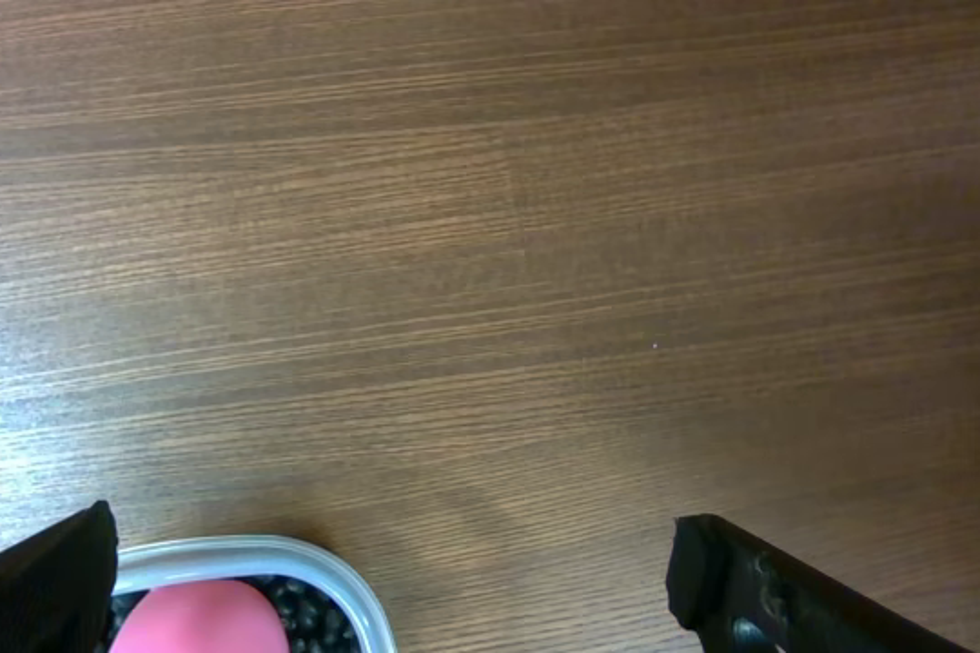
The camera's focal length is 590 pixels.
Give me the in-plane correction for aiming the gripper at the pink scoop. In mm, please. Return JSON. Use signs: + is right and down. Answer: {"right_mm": -67, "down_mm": 104}
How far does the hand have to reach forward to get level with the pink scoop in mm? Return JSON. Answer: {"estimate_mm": 70}
